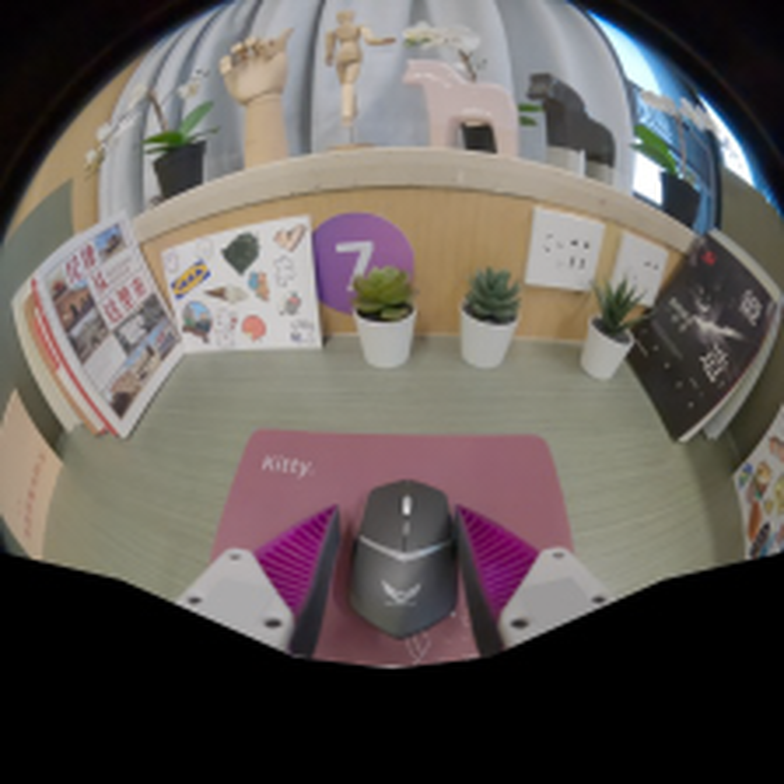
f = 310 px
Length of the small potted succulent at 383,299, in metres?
0.098
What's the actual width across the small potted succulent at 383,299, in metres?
0.057
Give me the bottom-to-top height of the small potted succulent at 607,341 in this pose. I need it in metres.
0.100
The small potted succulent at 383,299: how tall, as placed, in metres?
0.093
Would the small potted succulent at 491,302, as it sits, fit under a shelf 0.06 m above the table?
Nope.
